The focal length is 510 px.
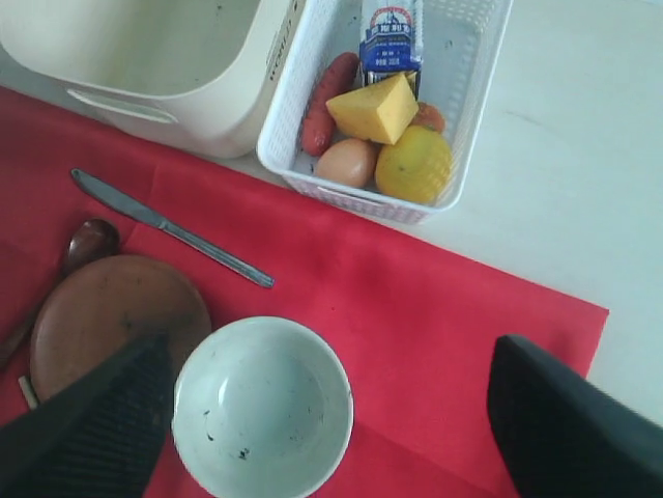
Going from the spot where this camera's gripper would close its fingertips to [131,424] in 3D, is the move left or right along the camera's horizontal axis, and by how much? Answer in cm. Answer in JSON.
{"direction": "left", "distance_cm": 3.9}

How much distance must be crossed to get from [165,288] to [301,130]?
0.18 meters

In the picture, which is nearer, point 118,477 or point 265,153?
point 118,477

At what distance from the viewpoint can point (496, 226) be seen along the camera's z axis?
42.2 cm

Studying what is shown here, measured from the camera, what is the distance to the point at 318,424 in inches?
15.33

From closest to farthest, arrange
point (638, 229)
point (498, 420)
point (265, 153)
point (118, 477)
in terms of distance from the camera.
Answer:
point (118, 477) → point (498, 420) → point (265, 153) → point (638, 229)

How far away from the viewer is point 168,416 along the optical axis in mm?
117

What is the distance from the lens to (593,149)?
430 millimetres

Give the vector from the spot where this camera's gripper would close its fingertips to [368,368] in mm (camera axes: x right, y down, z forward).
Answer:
(30, 77, 285)

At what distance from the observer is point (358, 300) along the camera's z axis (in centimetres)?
41.6

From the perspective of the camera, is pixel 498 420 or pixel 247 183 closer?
pixel 498 420

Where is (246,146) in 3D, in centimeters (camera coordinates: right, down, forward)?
(-7.1, -6.9, 43.5)

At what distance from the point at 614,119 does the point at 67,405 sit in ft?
1.53

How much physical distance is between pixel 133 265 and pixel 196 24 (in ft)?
0.77

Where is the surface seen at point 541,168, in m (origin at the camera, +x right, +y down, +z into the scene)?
(0.178, -0.050, 0.430)

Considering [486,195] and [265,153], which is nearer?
[265,153]

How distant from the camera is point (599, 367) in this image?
39.4cm

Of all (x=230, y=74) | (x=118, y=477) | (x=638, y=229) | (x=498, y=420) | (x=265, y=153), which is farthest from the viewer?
(x=638, y=229)

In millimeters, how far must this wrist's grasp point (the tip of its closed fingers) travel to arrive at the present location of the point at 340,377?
246

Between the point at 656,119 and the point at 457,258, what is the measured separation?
0.676ft

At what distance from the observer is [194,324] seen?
16.43 inches

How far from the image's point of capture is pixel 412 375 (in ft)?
1.32

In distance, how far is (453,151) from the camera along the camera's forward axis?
416mm

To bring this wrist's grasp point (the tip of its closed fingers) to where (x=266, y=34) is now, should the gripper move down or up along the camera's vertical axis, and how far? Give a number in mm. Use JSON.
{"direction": "up", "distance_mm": 168}

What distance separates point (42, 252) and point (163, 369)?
399 millimetres

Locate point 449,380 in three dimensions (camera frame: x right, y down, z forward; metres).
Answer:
(0.093, 0.118, 0.398)

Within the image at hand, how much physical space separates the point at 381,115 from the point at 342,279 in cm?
13.6
